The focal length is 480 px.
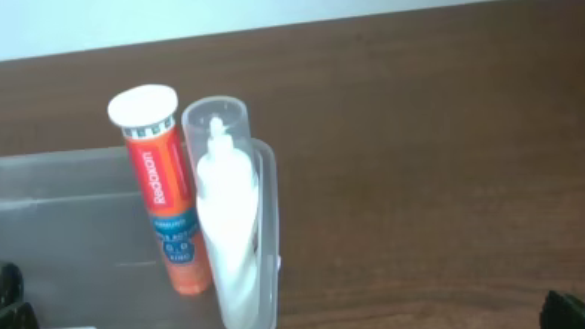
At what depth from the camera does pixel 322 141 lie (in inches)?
16.64

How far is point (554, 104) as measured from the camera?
1.434 feet

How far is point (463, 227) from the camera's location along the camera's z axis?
13.47 inches

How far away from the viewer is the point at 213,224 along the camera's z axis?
0.226 metres

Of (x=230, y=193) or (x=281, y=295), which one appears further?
(x=281, y=295)

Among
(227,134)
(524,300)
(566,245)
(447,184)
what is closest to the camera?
(227,134)

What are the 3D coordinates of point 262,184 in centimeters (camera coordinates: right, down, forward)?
(-1.6, 1.0, 25.1)

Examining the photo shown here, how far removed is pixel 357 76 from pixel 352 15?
144mm

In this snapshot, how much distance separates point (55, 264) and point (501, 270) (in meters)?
0.305

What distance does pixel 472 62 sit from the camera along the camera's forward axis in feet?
1.637

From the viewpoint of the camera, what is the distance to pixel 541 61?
490mm

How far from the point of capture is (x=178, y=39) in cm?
60.5

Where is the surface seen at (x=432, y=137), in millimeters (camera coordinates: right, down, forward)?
(119, -24, 417)

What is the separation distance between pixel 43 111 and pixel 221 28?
23.5cm

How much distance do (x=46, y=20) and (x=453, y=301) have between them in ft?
1.837

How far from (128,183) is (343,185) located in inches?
6.57

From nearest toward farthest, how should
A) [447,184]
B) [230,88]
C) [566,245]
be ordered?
1. [566,245]
2. [447,184]
3. [230,88]

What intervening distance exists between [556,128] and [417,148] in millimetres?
118

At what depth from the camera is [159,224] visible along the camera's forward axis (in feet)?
0.891

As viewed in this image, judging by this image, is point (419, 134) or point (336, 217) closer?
point (336, 217)

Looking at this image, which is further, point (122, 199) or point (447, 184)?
point (447, 184)

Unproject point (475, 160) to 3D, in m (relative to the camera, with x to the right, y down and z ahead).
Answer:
(0.146, -0.003, 0.391)

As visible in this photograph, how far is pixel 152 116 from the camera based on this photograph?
9.06 inches
